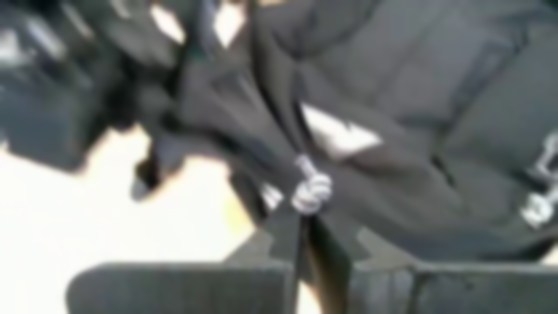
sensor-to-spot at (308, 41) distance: 29.2 centimetres
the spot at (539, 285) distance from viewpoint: 3.4 centimetres
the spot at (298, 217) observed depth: 8.1 centimetres
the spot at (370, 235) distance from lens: 7.0 centimetres
